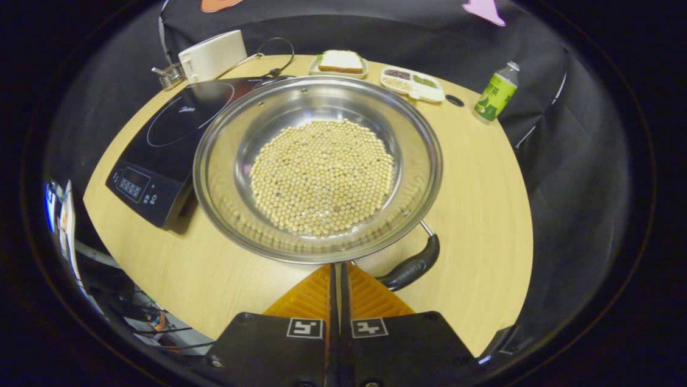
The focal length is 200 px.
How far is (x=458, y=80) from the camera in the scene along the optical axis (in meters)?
0.546

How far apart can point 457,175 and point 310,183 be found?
0.234 metres

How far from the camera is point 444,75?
1.798 feet

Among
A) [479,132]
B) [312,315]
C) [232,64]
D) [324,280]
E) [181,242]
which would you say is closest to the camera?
[312,315]

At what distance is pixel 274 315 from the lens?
0.077 m

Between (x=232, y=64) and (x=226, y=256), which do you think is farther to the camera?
(x=232, y=64)

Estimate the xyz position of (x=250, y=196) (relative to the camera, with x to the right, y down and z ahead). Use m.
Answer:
(-0.105, 0.004, 0.204)

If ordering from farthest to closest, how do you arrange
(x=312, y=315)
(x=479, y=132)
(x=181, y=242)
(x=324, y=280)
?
1. (x=479, y=132)
2. (x=181, y=242)
3. (x=324, y=280)
4. (x=312, y=315)

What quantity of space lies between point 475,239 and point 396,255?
0.426 feet

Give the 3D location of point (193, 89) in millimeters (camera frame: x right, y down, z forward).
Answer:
(-336, -266, 285)

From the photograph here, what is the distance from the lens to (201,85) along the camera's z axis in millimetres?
295

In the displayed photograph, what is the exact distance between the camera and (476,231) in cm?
23.7

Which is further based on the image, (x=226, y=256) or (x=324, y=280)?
(x=226, y=256)

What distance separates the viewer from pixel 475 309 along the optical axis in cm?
17.9

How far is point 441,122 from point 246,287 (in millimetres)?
459

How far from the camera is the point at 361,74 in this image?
1.271 feet

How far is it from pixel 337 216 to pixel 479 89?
82.9 cm

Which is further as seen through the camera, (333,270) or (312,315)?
(333,270)

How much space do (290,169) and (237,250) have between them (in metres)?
0.131

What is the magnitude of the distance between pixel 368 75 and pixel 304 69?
0.178 meters

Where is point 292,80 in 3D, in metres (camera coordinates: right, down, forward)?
(-0.068, -0.172, 0.217)

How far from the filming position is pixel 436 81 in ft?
1.398

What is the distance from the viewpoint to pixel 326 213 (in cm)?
20.9
